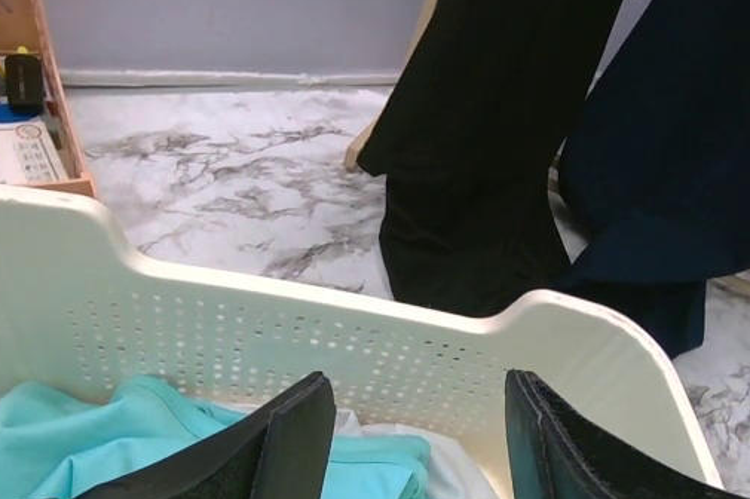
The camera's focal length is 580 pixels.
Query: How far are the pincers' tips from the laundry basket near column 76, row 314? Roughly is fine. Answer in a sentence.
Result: The gap between the jaw tips and the laundry basket near column 76, row 314 is about 23 centimetres.
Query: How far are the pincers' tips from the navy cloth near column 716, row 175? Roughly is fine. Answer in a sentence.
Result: The gap between the jaw tips and the navy cloth near column 716, row 175 is about 43 centimetres.
